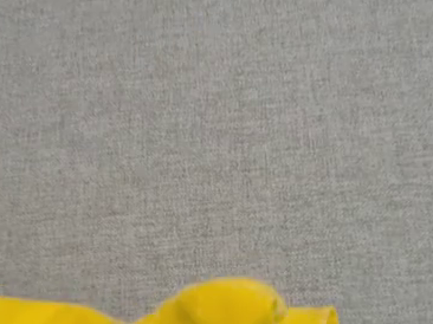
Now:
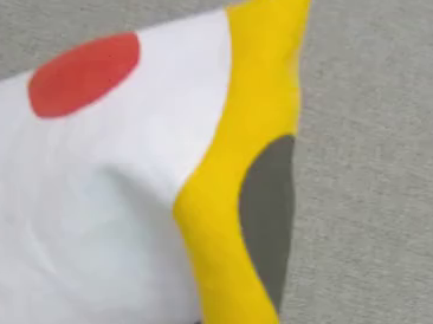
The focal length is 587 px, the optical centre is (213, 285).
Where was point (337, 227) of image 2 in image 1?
[336, 66]
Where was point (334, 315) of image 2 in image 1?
[359, 154]
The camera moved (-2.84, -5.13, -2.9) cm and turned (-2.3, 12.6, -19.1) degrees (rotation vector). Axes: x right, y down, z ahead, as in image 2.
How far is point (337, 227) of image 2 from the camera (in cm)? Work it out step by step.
Same point in image 1: (336, 66)
Lens distortion: small
Corrected for the turn = (336, 66) rotated by (2.3, -12.6, 19.1) degrees = (275, 78)
Parallax in y = 78 - 227 = -149 px
Pixels from centre = 78 - 285 = -207 px
Depth = (focal length × move down - pixels from centre × move ahead) / parallax = (587 × (-5.13) - (-207) × (-2.9)) / (-149) = (-3011.31 - 600.3) / (-149) = -3611.61 / (-149) = 24.2 cm
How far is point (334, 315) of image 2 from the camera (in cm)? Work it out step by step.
Same point in image 1: (359, 154)
Lens distortion: small
Corrected for the turn = (359, 154) rotated by (2.3, -12.6, 19.1) degrees = (267, 167)
Parallax in y = 167 - 315 = -148 px
Pixels from centre = 167 - 285 = -118 px
Depth = (focal length × move down - pixels from centre × move ahead) / parallax = (587 × (-5.13) - (-118) × (-2.9)) / (-148) = (-3011.31 - 342.2) / (-148) = -3353.51 / (-148) = 22.7 cm
